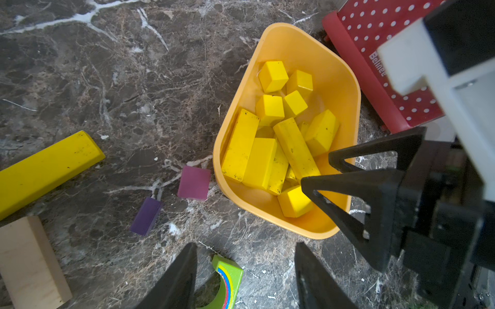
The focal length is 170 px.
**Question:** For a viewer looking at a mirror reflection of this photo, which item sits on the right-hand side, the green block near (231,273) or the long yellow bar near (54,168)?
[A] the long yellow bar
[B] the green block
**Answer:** A

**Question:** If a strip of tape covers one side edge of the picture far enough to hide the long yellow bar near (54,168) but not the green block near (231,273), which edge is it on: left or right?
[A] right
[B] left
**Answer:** B

